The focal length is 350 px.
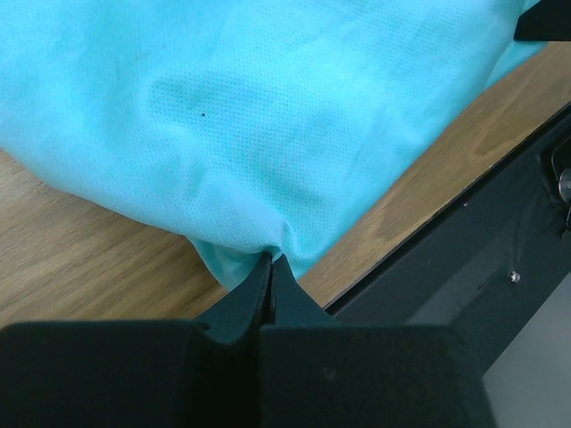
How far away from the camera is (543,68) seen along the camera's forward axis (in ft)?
0.940

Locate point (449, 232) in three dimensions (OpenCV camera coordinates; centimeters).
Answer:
(11.4, 1.0, 24.5)

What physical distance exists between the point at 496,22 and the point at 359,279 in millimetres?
159

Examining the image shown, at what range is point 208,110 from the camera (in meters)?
0.140

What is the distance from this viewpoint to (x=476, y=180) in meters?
0.256

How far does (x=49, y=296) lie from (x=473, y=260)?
0.854ft

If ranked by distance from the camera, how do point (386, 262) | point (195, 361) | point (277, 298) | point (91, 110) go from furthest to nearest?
point (386, 262), point (91, 110), point (277, 298), point (195, 361)

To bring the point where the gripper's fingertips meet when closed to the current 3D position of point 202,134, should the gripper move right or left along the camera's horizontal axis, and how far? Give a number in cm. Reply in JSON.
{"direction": "left", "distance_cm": 2.8}

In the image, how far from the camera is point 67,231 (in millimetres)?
146

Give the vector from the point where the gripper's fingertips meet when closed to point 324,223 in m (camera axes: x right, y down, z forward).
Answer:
(0.023, -0.016, 0.011)

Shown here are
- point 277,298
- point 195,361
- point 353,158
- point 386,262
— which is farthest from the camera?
point 386,262

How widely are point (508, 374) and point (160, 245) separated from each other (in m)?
0.294

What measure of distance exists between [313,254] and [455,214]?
5.53 inches

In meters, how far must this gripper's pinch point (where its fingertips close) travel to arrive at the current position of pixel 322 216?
0.031

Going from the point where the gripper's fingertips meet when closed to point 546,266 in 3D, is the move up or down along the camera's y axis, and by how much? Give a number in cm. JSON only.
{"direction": "down", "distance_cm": 2.2}

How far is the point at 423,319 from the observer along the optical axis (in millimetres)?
234

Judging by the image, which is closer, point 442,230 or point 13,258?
point 13,258

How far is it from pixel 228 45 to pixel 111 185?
0.238ft

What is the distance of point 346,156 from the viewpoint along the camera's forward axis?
0.162m

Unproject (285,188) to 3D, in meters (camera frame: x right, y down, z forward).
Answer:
(-0.001, -0.013, 0.152)

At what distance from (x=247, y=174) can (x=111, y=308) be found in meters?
0.086

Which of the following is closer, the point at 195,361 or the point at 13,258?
the point at 195,361

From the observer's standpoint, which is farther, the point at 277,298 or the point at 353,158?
the point at 353,158

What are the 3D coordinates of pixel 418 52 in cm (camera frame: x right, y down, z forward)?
(6.5, -8.3, 17.2)

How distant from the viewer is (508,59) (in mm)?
198

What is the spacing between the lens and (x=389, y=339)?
0.032 metres

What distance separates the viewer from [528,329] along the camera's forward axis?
0.291 metres
